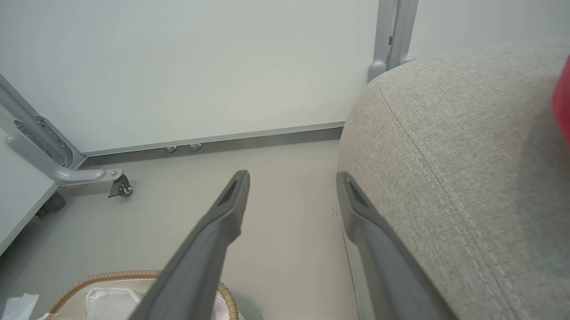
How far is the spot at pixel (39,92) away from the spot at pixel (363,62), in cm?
84.3 cm.
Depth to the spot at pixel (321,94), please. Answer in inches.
21.8 in.
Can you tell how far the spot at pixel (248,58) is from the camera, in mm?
495 mm.
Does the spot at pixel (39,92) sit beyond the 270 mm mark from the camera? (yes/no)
Yes.
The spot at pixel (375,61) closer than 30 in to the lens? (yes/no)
Yes.
